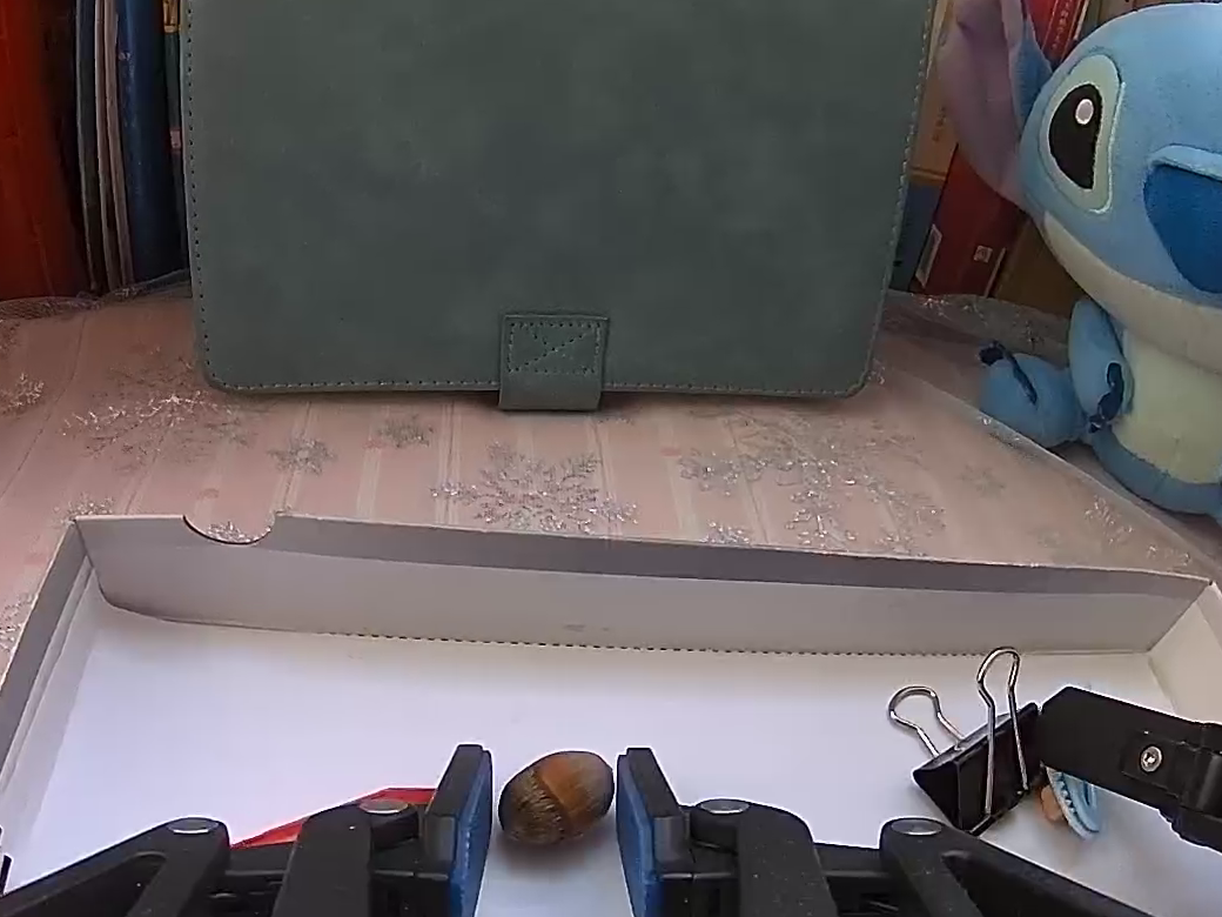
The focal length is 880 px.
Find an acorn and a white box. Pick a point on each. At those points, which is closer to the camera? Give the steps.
Acorn: at (555, 797), depth ≈ 16.3 cm
White box: at (355, 580), depth ≈ 18.9 cm
Comparison: 16.3 < 18.9
Closer: acorn
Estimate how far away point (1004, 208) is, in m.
0.305
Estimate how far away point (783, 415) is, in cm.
28.4
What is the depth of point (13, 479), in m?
0.220
